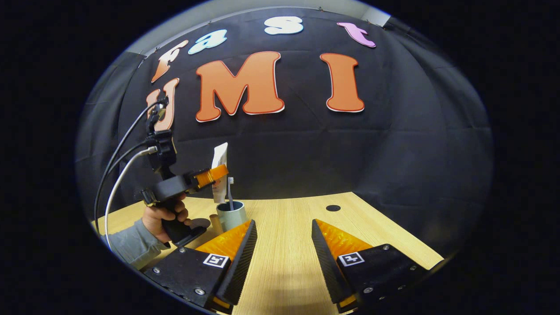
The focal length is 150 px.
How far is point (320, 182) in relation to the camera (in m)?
0.561

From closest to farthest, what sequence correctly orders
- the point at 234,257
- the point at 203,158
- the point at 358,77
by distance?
the point at 234,257, the point at 358,77, the point at 203,158

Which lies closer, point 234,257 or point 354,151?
point 234,257

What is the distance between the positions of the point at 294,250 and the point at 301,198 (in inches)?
12.95

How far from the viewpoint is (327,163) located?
529mm

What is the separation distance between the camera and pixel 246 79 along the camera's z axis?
0.427 metres

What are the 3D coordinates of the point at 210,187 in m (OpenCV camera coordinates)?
(-0.325, 0.157, 0.596)

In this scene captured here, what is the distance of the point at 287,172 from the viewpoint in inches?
21.69

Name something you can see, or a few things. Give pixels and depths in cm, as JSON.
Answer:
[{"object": "wooden desktop", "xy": [285, 228], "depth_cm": 35.8}]

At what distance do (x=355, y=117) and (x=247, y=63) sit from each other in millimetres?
462

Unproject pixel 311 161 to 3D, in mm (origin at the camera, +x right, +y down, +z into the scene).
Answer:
(120, 16, 530)

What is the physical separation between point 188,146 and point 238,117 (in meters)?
0.276

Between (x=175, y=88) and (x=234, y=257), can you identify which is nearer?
(x=234, y=257)

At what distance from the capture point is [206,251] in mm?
74

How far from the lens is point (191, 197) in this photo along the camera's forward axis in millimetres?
634

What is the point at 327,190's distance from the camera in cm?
57.5

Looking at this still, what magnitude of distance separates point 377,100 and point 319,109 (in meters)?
0.259

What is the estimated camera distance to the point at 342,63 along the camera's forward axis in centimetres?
38.1
